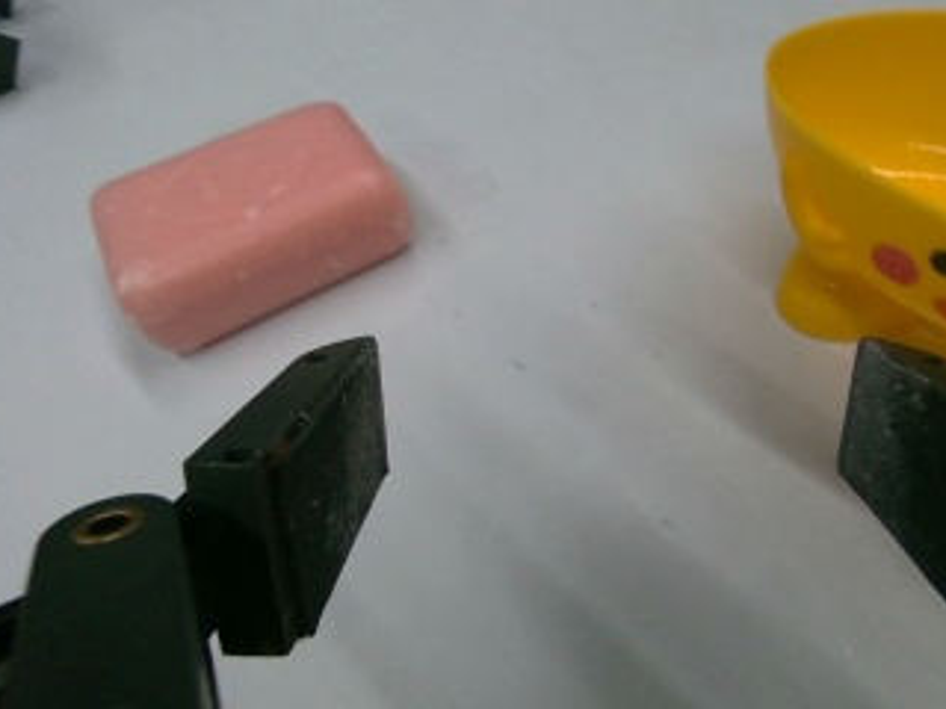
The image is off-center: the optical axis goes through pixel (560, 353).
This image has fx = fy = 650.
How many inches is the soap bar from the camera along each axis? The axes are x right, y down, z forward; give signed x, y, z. (-3.1, -1.3, 6.5)
